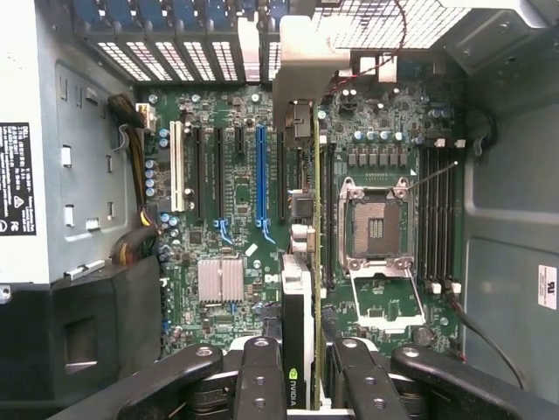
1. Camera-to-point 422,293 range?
36cm
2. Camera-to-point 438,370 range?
9cm
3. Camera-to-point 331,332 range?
12cm
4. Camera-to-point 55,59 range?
21cm
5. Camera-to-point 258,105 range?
34cm
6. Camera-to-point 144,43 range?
24cm
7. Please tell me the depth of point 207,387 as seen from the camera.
9cm
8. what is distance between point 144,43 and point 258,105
12cm
